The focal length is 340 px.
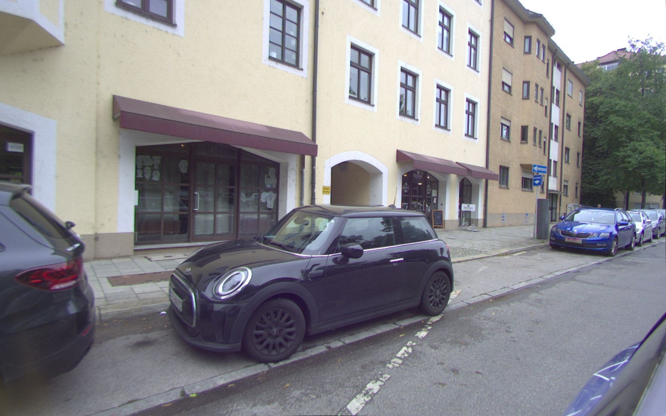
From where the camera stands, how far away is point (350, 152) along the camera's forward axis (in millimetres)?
11727

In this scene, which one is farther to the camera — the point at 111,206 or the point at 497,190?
the point at 497,190

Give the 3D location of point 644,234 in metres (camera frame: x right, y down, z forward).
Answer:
(12.72, 1.19, 13.86)

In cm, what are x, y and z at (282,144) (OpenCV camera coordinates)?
(-118, -149, 895)

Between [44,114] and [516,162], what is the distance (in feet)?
74.5

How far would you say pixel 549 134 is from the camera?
83.6 ft

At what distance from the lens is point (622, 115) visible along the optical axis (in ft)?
92.7

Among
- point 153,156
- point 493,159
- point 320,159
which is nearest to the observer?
point 153,156

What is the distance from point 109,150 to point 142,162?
2.88 feet

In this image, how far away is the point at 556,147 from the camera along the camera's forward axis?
89.1 ft

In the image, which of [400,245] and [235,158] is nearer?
[400,245]

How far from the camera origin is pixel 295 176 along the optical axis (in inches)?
403

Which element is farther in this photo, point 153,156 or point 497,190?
point 497,190

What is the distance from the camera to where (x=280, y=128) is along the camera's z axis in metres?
9.70

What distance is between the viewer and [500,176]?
19811mm

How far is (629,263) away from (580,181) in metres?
28.1

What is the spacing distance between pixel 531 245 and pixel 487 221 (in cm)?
737

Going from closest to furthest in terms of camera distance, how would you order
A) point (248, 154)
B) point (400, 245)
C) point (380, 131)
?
point (400, 245), point (248, 154), point (380, 131)

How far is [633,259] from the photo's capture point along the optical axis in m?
9.96

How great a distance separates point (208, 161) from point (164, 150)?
106cm

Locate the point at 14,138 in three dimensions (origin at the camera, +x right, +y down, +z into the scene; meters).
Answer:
(-5.77, -1.16, 6.32)

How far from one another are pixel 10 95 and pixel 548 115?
2945cm

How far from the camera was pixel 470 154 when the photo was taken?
57.2ft
